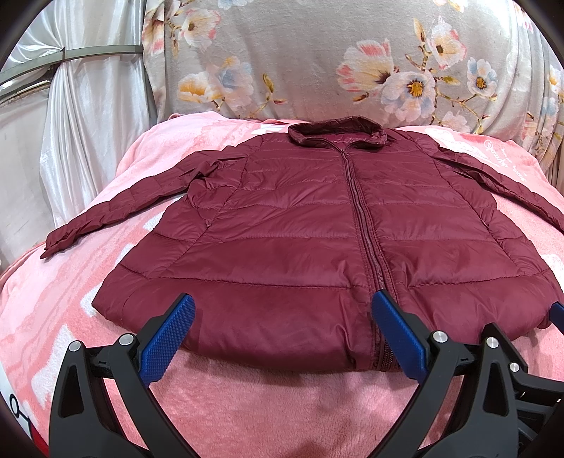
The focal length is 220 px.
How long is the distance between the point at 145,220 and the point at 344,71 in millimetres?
632

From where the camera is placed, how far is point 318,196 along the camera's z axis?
0.864 ft

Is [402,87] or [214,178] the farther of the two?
[402,87]

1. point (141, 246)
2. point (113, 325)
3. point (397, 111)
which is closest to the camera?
point (113, 325)

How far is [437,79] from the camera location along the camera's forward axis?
44.4 cm

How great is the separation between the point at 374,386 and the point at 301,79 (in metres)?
0.72

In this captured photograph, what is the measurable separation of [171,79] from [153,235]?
0.68 meters

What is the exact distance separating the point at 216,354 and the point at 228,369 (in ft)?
0.06

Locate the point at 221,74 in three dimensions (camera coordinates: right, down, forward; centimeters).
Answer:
(-20.5, -52.1, 57.8)

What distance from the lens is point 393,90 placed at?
50.8 centimetres

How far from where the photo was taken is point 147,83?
51.8 cm

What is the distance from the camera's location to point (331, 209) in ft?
0.76

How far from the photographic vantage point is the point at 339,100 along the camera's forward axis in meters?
0.58

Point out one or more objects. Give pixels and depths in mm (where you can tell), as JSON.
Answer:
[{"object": "maroon quilted puffer jacket", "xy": [300, 226], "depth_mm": 213}, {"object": "white curtain", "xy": [81, 116]}, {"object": "grey floral cloth", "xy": [317, 56], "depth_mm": 477}, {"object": "pink blanket", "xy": [247, 398], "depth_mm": 107}]

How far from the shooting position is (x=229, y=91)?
2.056ft

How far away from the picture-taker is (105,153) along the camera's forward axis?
1.499ft

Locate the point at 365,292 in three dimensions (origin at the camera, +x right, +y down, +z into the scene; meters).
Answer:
(0.055, 0.042, 0.130)

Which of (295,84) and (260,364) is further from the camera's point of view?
(295,84)
